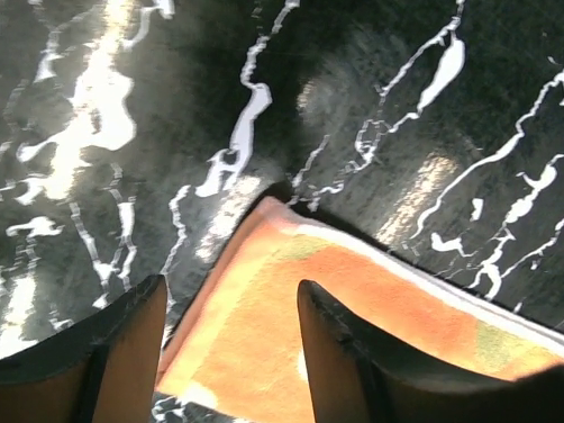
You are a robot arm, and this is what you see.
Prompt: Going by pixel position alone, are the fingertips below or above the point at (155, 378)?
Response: above

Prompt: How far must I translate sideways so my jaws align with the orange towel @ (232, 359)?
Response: 0.1 centimeters to the left

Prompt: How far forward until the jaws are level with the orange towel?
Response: 1.6 centimeters

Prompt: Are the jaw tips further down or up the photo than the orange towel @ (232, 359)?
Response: up

